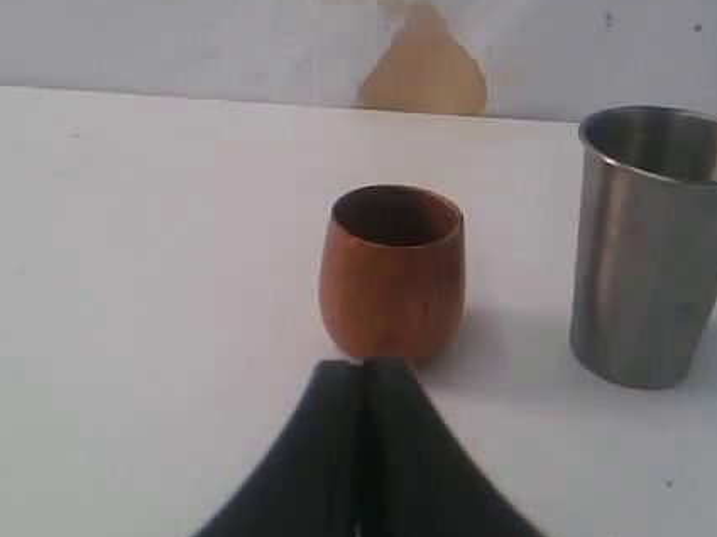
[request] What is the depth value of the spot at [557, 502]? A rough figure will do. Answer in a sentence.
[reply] It's 0.35 m away.
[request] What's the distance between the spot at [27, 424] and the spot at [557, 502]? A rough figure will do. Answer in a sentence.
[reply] My estimate is 0.23 m.
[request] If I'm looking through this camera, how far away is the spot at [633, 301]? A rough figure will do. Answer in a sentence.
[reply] It's 0.38 m away.
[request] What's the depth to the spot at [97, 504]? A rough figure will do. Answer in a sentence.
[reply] The camera is 0.34 m from the spot at [97, 504].
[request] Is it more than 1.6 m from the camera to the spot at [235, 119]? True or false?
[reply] false
